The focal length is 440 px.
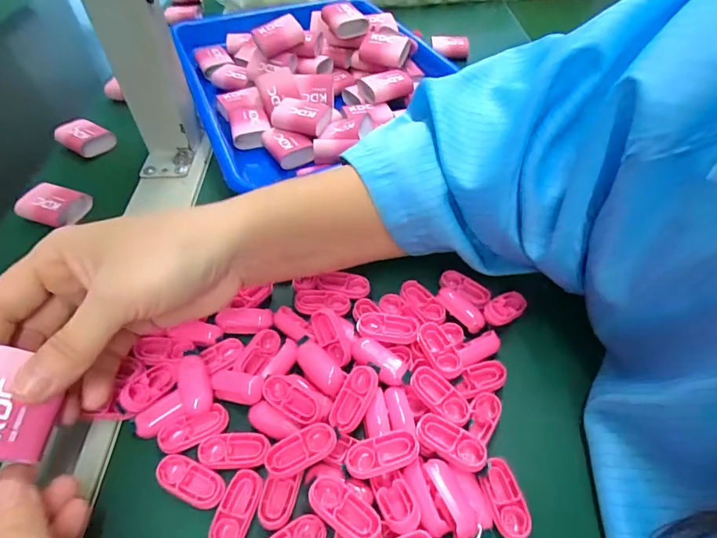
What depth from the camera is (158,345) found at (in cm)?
25.5

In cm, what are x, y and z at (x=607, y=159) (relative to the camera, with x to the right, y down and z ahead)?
(11.3, -5.0, 20.1)

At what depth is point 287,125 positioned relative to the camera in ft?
1.219

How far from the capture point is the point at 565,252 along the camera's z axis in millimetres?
235

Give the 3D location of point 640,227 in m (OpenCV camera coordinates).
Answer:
(0.121, -0.018, 0.191)

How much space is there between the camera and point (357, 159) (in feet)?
0.856

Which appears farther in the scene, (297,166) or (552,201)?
(297,166)

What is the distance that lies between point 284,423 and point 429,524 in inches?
3.19

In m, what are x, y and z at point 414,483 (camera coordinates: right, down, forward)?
(0.026, 0.098, 0.203)

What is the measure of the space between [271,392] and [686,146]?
21.2cm

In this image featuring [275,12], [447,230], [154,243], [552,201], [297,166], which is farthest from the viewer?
[275,12]

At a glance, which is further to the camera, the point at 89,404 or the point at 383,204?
the point at 383,204

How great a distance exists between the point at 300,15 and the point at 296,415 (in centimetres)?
48.9

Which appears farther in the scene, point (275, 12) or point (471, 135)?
point (275, 12)

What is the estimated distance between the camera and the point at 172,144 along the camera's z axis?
377 mm

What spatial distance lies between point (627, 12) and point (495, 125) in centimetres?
7.5

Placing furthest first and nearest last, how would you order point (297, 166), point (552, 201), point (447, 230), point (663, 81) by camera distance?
point (297, 166)
point (447, 230)
point (552, 201)
point (663, 81)

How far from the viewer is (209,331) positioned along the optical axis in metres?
0.256

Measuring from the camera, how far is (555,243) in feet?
0.777

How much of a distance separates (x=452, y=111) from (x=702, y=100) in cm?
12.2

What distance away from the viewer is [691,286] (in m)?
0.180

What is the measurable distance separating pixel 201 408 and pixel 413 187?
0.534ft

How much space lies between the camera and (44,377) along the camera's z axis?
0.588ft
